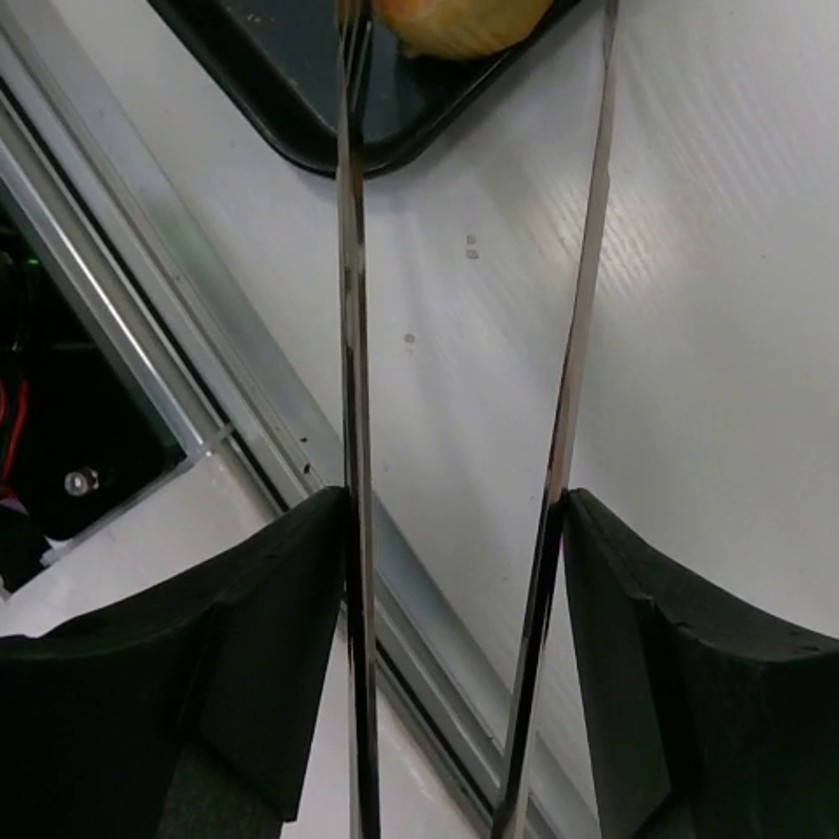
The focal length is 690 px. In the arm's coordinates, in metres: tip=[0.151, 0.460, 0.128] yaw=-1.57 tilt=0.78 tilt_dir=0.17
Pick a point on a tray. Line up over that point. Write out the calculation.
Tray: at (268, 51)
Going straight down, the gripper lands at: (514, 434)
Offset right in the picture ~ -0.090 m
Offset up in the picture ~ 0.140 m
Picture right, in the arm's axes = (cos(yaw), sin(yaw)) = (cos(-1.57), sin(-1.57)) = (0.001, -1.000)
Picture up, in the arm's axes = (-sin(yaw), cos(yaw)) = (1.000, 0.001)
Move = offset right * picture right + offset up * picture up = -0.090 * (0.001, -1.000) + 0.140 * (1.000, 0.001) = (0.140, 0.090) m
Goal = tip + move = (0.151, 0.460) + (0.140, 0.090) = (0.291, 0.550) m
Length of the move = sqrt(0.140**2 + 0.090**2) = 0.166 m
Lined up to begin with (within 0.02 m)? 0.166 >= 0.02, so no
